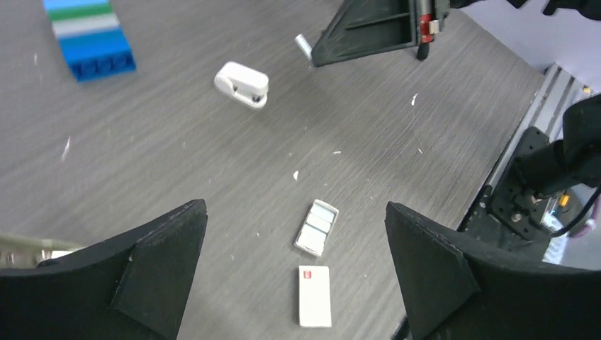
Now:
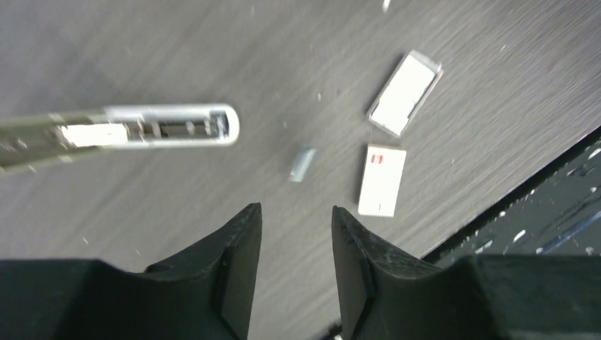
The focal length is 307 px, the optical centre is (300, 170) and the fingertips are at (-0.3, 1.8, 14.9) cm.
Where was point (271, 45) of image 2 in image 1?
[221, 202]
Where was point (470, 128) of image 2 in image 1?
[369, 249]
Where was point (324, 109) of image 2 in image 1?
[262, 243]
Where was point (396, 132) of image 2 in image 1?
[318, 253]
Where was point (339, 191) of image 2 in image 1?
[281, 312]
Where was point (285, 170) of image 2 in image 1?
[234, 295]
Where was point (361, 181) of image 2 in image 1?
[298, 296]
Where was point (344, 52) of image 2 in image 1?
[273, 203]
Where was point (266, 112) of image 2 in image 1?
[218, 249]
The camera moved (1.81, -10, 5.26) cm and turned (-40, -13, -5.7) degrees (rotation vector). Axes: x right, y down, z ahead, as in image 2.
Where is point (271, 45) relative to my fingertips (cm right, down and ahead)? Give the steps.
Match in image 1: (221, 202)
Lens distortion: small
With the camera's turn undone = (221, 202) rotated by (40, 13, 5.7) degrees = (296, -41)
Disparity in y = -41 - 45 = -86 px
Pixels from centre = -41 - 170 = -211 px
Depth = (focal length × move down - pixels from centre × move ahead) / disparity = (307 × (-10) - (-211) × 5.26) / (-86) = (-3070 - (-1109.86)) / (-86) = -1960.14 / (-86) = 22.8 cm
Right of the camera = (x - centre x) × depth / focal length = (271 - 300) × 22.8 / 307 = -2.2 cm
Down from the camera = (y - centre y) × depth / focal length = (45 - 170) × 22.8 / 307 = -9.3 cm
Offset = (right, down, depth) - fingertips = (-2.2, -9.3, 22.8) - (-0.3, 1.8, 14.9) = (-1.9, -11.1, 7.9) cm
Between the fingers? no
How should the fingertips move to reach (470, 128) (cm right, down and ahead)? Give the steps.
Match in image 1: (369, 249)
Lens distortion: small
With the camera's turn undone = (369, 249) rotated by (40, 13, 5.7) degrees = (460, 32)
Disparity in y = 32 - 128 = -96 px
Pixels from centre = 32 - 170 = -138 px
Depth = (focal length × move down - pixels from centre × move ahead) / disparity = (307 × (-10) - (-138) × 5.26) / (-96) = (-3070 - (-725.88)) / (-96) = -2344.12 / (-96) = 24.4 cm
Right of the camera ≈ 13.7 cm
Down from the camera ≈ -3.4 cm
Offset = (right, down, depth) - fingertips = (13.7, -3.4, 24.4) - (-0.3, 1.8, 14.9) = (14.0, -5.2, 9.5) cm
Between the fingers? no
